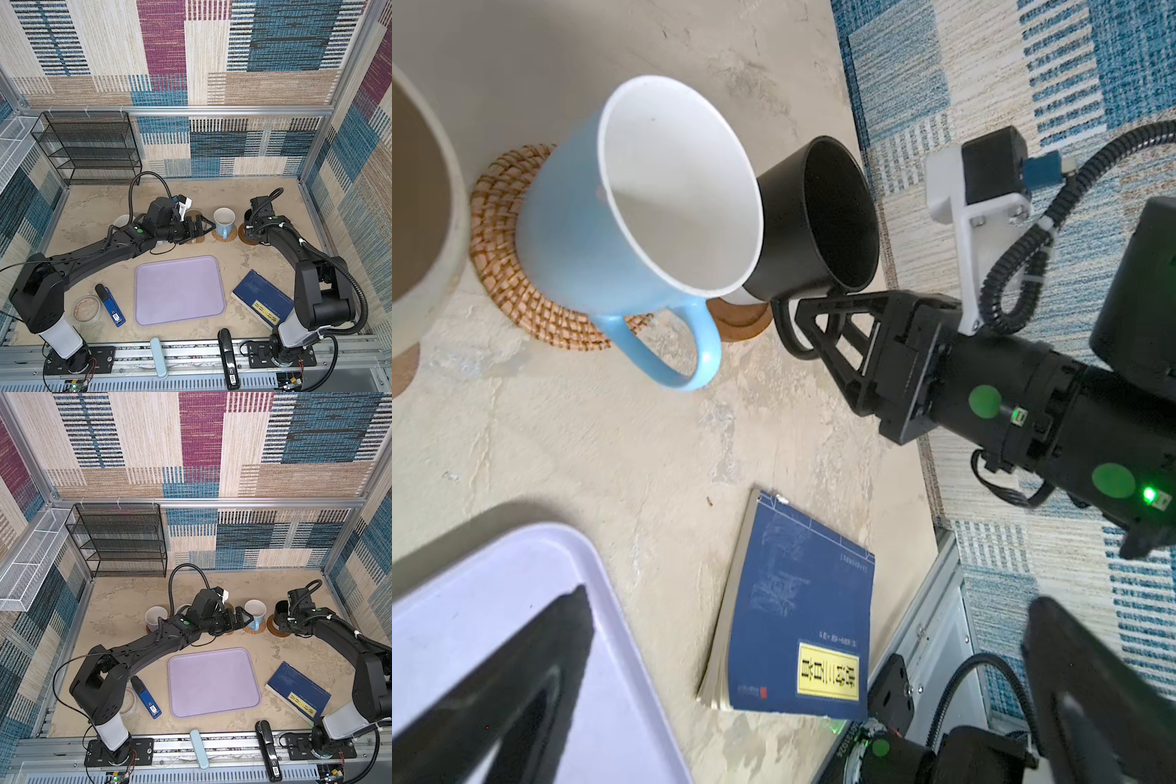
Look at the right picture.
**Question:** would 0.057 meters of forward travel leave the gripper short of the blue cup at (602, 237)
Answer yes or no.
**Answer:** Yes

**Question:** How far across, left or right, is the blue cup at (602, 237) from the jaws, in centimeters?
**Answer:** Left: 7.3 centimeters

